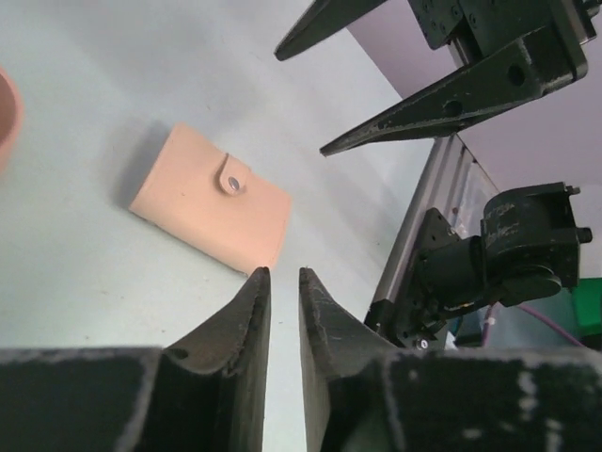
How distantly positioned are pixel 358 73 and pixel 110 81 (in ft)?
1.09

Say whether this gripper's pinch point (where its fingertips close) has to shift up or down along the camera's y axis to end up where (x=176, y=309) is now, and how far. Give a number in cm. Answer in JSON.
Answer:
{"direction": "down", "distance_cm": 3.4}

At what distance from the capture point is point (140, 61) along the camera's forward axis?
30.3 cm

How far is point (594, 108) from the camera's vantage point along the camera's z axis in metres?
0.56

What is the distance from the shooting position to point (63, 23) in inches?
10.70

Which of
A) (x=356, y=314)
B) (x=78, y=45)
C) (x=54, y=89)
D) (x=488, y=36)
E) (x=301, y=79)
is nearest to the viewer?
(x=488, y=36)

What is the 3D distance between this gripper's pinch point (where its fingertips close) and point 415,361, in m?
0.12

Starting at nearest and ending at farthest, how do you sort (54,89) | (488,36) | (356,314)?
(488,36) → (54,89) → (356,314)

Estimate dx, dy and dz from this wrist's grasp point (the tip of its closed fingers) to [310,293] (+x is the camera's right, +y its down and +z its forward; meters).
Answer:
(0.009, 0.000, -0.036)

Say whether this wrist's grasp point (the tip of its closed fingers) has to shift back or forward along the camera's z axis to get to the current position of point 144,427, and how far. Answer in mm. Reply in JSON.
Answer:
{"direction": "back", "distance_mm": 118}

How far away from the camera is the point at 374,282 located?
0.39 metres

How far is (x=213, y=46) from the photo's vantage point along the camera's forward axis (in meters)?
0.36

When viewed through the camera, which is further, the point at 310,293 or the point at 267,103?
the point at 267,103

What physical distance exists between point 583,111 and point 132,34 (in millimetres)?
580

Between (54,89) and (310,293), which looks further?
(54,89)

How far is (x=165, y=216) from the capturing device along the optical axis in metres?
0.25

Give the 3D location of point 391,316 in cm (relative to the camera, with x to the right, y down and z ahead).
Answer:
(8.4, 8.5, 37.9)

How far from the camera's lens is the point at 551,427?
0.03 metres

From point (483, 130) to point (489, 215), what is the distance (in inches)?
12.60

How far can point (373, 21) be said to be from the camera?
1.949 feet

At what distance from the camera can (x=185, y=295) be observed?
25.9 centimetres

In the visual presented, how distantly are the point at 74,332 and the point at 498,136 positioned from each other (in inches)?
24.88

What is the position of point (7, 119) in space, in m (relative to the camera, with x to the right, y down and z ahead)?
(-0.151, -0.055, 0.201)

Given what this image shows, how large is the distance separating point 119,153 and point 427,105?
0.20 meters

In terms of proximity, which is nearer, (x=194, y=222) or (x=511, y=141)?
(x=194, y=222)

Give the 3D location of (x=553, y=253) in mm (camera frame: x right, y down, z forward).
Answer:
(198, 22, 321)

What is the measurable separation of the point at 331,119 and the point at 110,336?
316mm
